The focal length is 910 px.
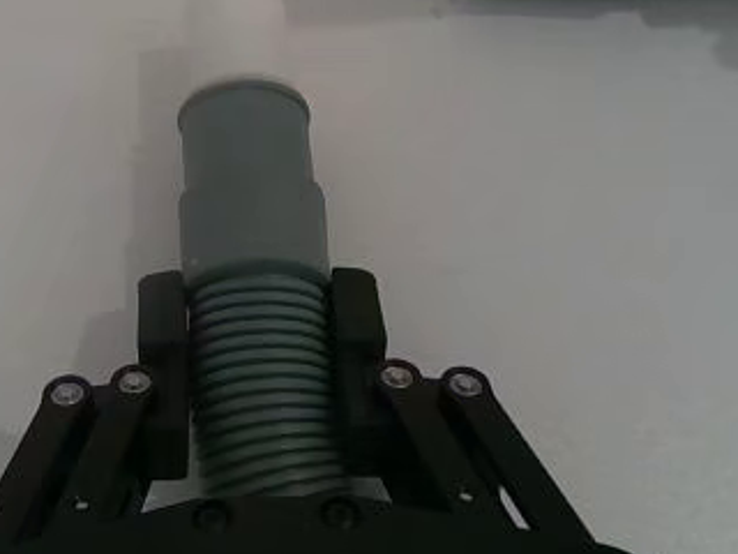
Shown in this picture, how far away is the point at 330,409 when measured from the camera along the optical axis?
13.3cm

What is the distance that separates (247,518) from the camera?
0.10m

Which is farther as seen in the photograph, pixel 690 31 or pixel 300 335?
pixel 690 31

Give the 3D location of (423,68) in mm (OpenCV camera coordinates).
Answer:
(10, -39, 172)

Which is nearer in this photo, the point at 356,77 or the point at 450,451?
the point at 450,451

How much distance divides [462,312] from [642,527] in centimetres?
3.9

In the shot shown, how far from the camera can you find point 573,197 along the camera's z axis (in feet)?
0.54

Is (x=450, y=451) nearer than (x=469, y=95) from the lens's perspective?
Yes

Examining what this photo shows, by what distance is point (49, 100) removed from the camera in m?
0.16

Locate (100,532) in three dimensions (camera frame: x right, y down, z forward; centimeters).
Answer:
(-2.9, 2.8, 9.7)

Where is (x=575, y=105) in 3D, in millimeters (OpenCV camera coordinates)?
(38, -32, 174)

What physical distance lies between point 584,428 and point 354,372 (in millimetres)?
37

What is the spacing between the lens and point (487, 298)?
152 mm

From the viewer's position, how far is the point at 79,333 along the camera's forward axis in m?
0.14

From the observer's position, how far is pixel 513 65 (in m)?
0.18

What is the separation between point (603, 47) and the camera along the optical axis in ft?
0.60

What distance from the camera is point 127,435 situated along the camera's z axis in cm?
12.0

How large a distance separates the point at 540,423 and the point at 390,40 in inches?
2.99

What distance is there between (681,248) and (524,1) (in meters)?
0.06

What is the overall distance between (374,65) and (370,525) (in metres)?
0.10

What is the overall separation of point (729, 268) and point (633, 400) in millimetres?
32
